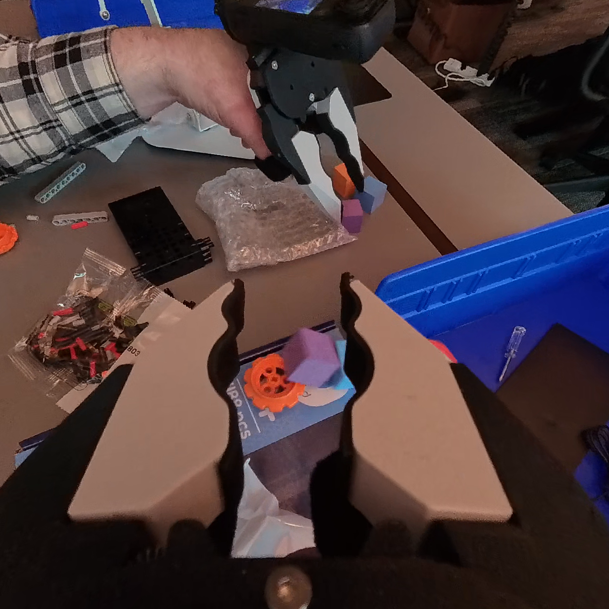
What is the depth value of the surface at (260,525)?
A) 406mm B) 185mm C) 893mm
B

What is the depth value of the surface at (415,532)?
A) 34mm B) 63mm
B

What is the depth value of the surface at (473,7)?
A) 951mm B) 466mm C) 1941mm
C

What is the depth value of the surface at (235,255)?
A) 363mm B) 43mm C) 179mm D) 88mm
A

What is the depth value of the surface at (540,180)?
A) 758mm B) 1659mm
B

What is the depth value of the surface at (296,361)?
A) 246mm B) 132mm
A

